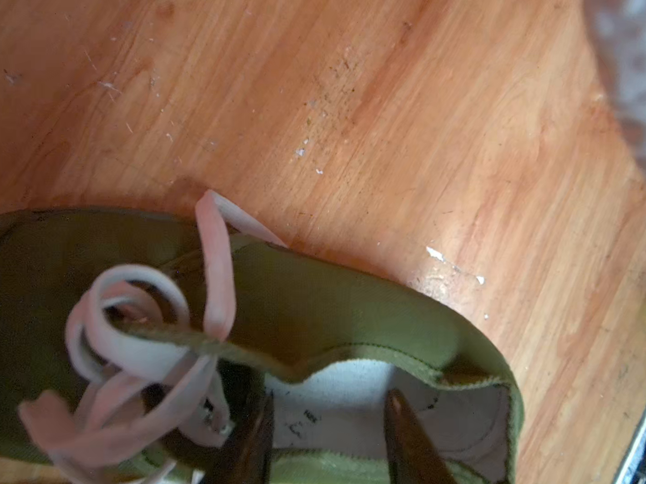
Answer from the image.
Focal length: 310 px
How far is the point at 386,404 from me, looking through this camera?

Roughly 9.0 centimeters.

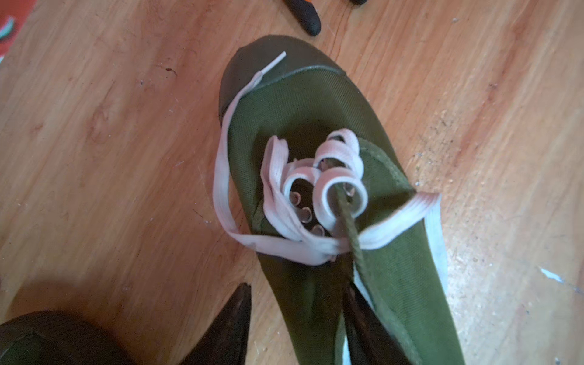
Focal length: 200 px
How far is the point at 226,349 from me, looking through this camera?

Roughly 6.6 centimeters.

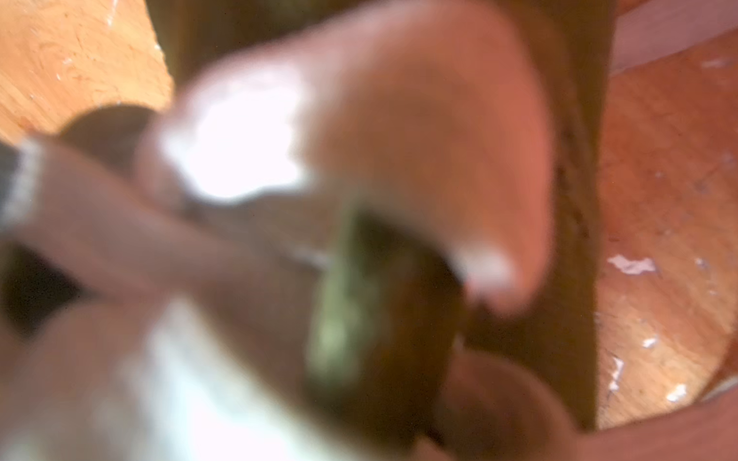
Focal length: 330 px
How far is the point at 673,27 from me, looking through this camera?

Roughly 6.6 centimeters.

